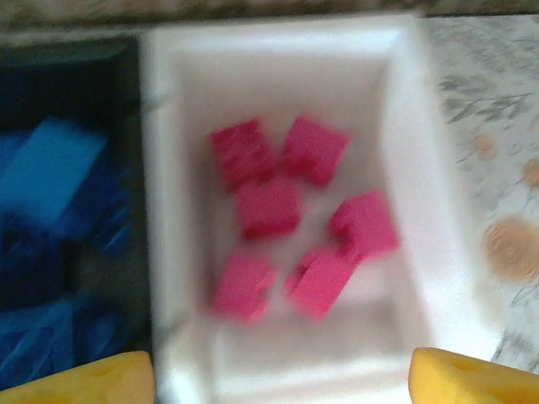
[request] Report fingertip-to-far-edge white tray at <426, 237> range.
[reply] 3.8 inches
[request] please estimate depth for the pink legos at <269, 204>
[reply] 7.4 inches
